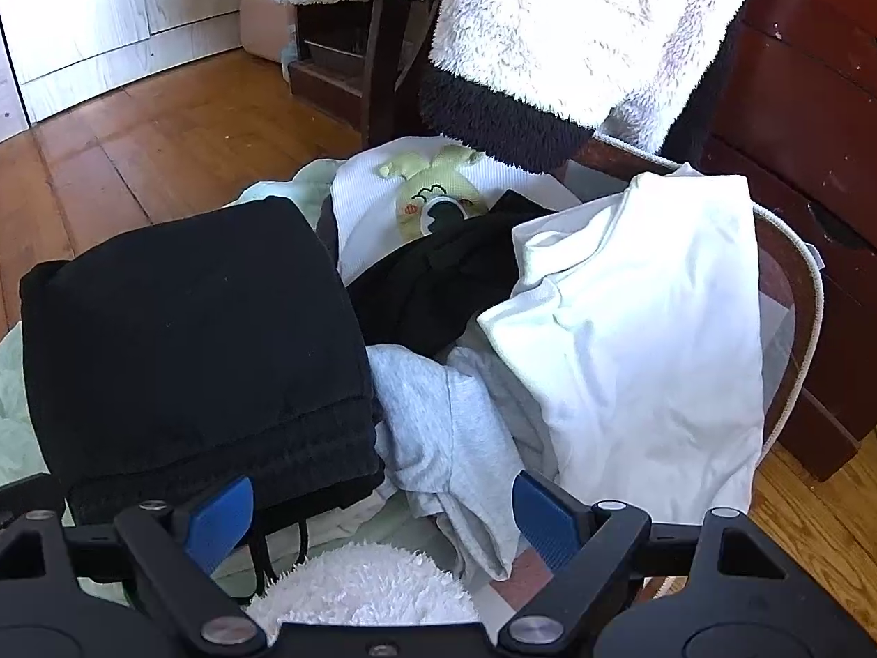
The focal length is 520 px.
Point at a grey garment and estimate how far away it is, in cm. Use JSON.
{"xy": [445, 437], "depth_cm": 37.2}
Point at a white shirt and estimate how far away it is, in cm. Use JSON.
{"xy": [634, 339], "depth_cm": 35.0}
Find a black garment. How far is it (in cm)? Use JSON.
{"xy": [424, 284], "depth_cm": 43.2}
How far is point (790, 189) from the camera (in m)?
0.349
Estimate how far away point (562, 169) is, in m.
0.454
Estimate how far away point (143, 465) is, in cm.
30.7
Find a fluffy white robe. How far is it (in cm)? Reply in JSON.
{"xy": [564, 5], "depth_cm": 27.0}
